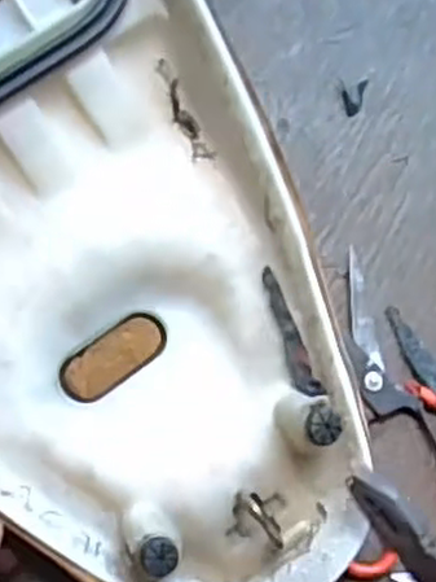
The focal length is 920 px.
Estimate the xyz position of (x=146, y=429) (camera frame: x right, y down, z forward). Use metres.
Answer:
(-0.041, 0.080, 0.530)

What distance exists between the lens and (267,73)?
620mm

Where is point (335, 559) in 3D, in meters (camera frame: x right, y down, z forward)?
(0.069, 0.156, 0.527)

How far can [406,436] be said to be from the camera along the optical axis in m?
0.577

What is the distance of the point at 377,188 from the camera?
612 millimetres

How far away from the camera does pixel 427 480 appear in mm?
575

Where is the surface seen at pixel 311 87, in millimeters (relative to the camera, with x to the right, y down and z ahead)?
(62, -134, 621)

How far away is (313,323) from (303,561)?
0.460ft

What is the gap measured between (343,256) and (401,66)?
139 mm

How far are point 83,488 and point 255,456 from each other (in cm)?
9.9

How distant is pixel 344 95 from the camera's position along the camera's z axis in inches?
24.51

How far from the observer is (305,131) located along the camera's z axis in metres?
0.614

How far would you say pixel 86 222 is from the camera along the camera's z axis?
1.766 feet

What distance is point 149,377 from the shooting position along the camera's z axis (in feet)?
1.766

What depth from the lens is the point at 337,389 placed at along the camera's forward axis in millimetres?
534

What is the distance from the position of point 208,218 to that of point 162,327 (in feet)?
0.229
